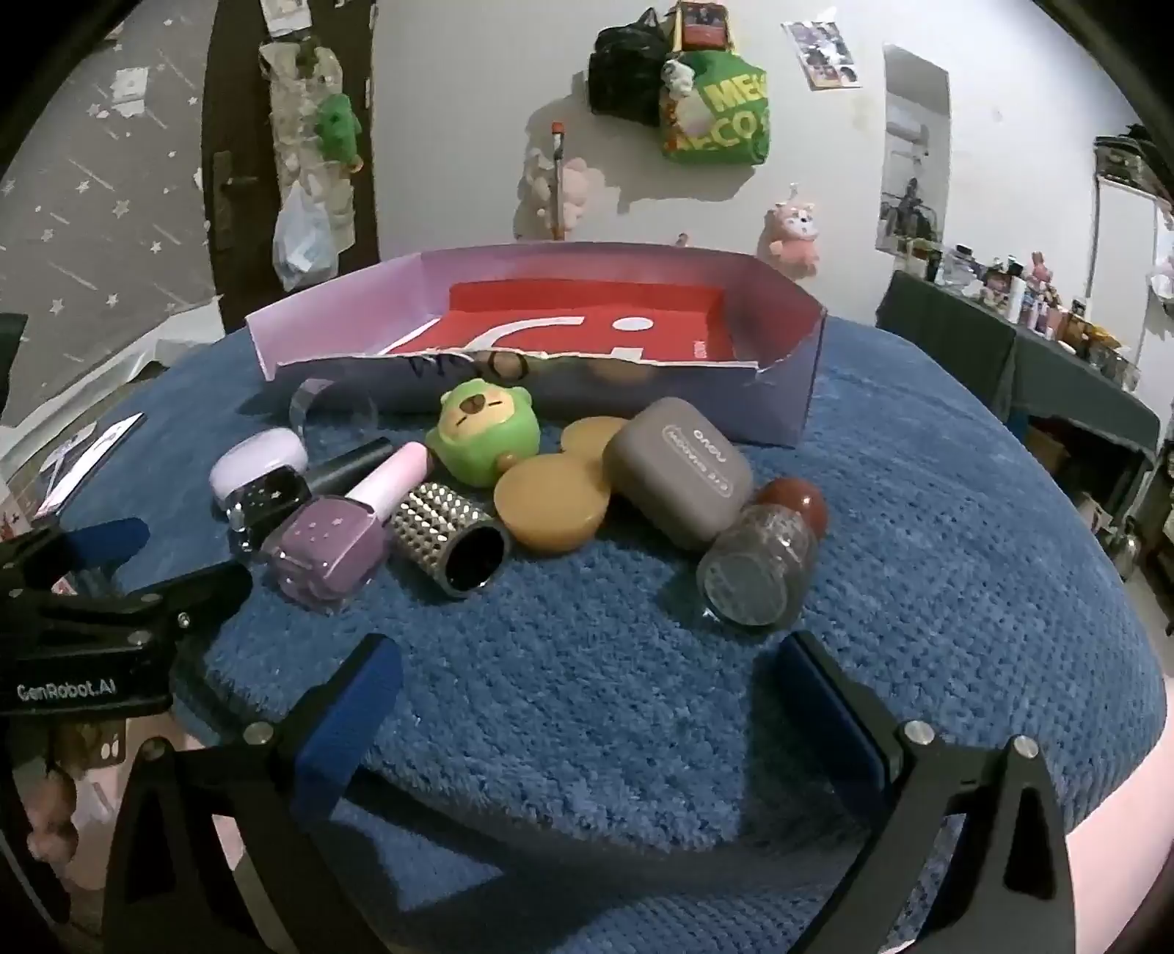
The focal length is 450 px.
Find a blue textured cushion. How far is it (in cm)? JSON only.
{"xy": [572, 713], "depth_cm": 10.1}
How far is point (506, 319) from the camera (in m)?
0.367
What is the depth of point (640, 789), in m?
0.085
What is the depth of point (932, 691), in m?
0.095
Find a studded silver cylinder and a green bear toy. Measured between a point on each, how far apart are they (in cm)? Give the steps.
Studded silver cylinder: at (450, 538), depth ≈ 11.7 cm
Green bear toy: at (486, 428), depth ≈ 15.6 cm
Difference in the image plane ≈ 3.7 cm
Depth difference = 15.6 - 11.7 = 3.9 cm
Distance = √(difference in the image plane² + depth difference²) = √(3.7² + 3.9²) = 5.4 cm
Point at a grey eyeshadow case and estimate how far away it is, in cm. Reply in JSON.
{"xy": [670, 461], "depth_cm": 13.8}
